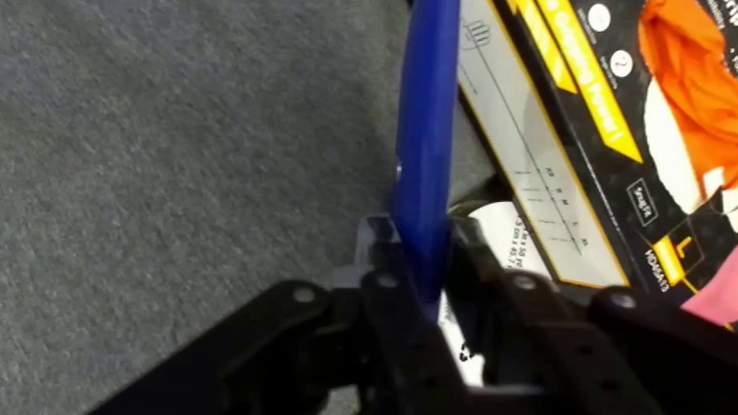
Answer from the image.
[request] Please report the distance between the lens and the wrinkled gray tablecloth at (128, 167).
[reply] I'd estimate 26.1 centimetres.
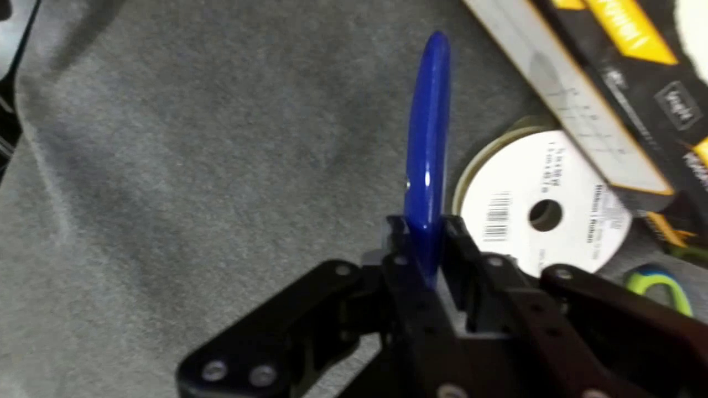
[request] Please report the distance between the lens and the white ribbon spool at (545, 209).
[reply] I'd estimate 24.6 centimetres.
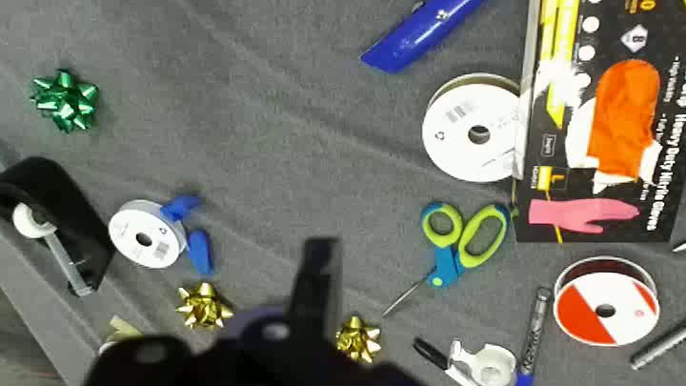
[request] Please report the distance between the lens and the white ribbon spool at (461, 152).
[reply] I'd estimate 62.5 centimetres.
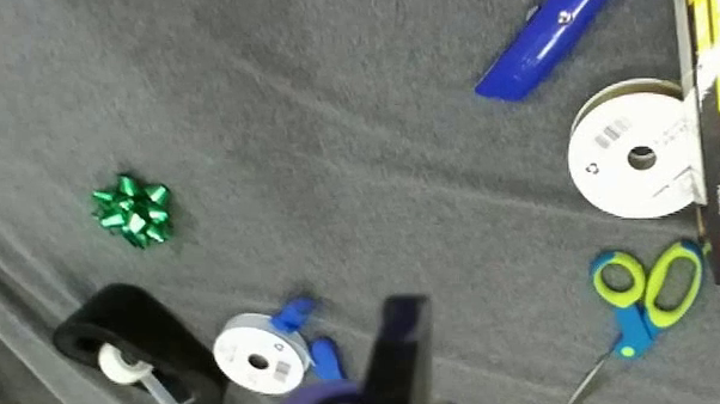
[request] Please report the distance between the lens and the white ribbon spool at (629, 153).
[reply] I'd estimate 59.0 centimetres.
